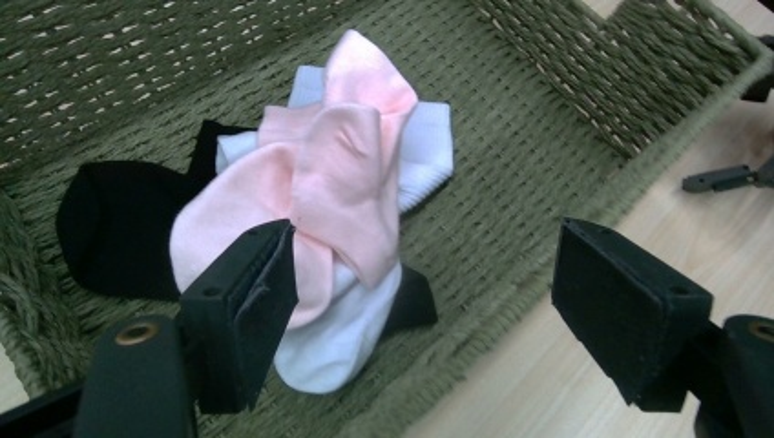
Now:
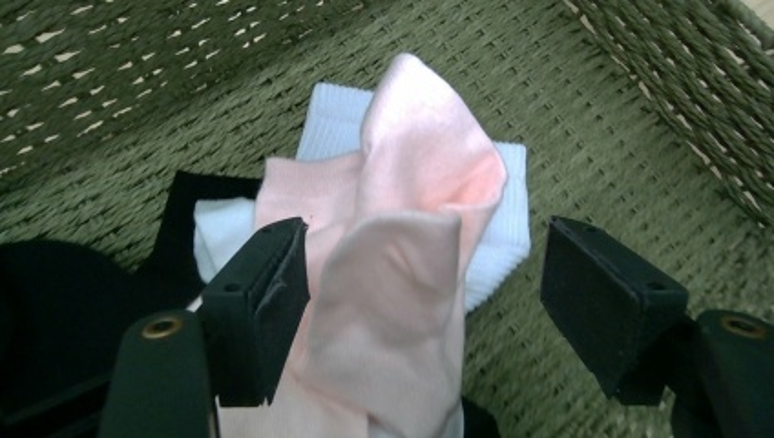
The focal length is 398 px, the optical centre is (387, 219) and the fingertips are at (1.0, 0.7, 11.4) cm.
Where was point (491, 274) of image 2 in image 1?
[421, 182]
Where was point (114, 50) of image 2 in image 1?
[164, 40]
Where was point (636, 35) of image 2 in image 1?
[527, 29]
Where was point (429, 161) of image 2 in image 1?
[366, 91]
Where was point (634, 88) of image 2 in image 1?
[533, 67]
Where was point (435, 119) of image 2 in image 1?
[367, 65]
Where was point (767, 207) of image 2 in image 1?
[627, 143]
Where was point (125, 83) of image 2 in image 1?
[168, 64]
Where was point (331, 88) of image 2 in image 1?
[309, 68]
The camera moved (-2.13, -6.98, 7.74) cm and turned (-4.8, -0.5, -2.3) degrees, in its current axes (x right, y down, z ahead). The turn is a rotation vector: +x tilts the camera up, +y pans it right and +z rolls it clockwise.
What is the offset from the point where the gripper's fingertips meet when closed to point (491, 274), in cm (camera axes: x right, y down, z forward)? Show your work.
Match in image 1: (421, 182)
Lens distortion: small
With the camera's turn undone = (421, 182) rotated by (4.8, 0.5, 2.3) degrees = (427, 149)
Disparity in y = 149 - 274 = -125 px
Pixels from centre = 149 - 219 = -70 px
Depth = (focal length * move down - pixels from centre * move ahead) / disparity = (398 * (-6.98) - (-70) * 7.74) / (-125) = (-2778.04 - (-541.8)) / (-125) = -2236.24 / (-125) = 17.9 cm
Right of the camera = (x - centre x) * depth / focal length = (491 - 387) * 17.9 / 398 = 4.7 cm
Down from the camera = (y - centre y) * depth / focal length = (274 - 219) * 17.9 / 398 = 2.5 cm
From the fingertips = (right, down, depth) - fingertips = (4.7, 2.5, 17.9) - (1.0, 0.7, 11.4) = (3.7, 1.8, 6.5) cm
Between the fingers? no
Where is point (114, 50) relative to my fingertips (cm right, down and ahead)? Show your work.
Match in image 1: (164, 40)
Lens distortion: small
With the camera's turn undone = (164, 40) rotated by (4.8, 0.5, 2.3) degrees = (167, -10)
Disparity in y = -10 - 50 = -60 px
Pixels from centre = -10 - 219 = -229 px
Depth = (focal length * move down - pixels from centre * move ahead) / disparity = (398 * (-6.98) - (-229) * 7.74) / (-60) = (-2778.04 - (-1772.46)) / (-60) = -1005.58 / (-60) = 16.8 cm
Right of the camera ≈ -11.7 cm
Down from the camera ≈ -7.2 cm
From the fingertips = (right, down, depth) - fingertips = (-11.7, -7.2, 16.8) - (1.0, 0.7, 11.4) = (-12.7, -7.9, 5.4) cm
Between the fingers? no
